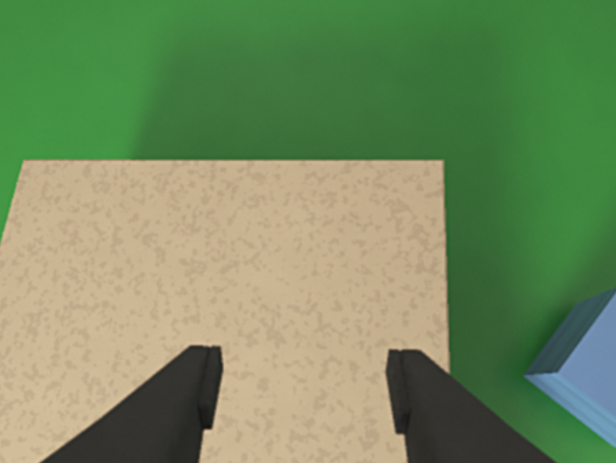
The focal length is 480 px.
Question: What depth would a depth sensor at the camera report for pixel [543, 24] (inches)?
Answer: Roughly 12.1 inches.

Question: From where the camera is, is the box located at [209, 275] the more distant one compared to pixel [591, 460]? Yes or no?
Answer: no

Question: What's nearer the camera in this picture, the cube located at [598, 366] or pixel [179, 4]?
Answer: Going with the cube located at [598, 366].

Question: whats closer to the camera pixel [380, 366] or pixel [480, 223]
Answer: That would be pixel [380, 366].

Question: what depth is pixel [552, 72] at
[inches]
Answer: 11.7 inches, roughly.

Question: How far back from the lens is pixel [587, 392] (inches)?
Answer: That's 7.8 inches.

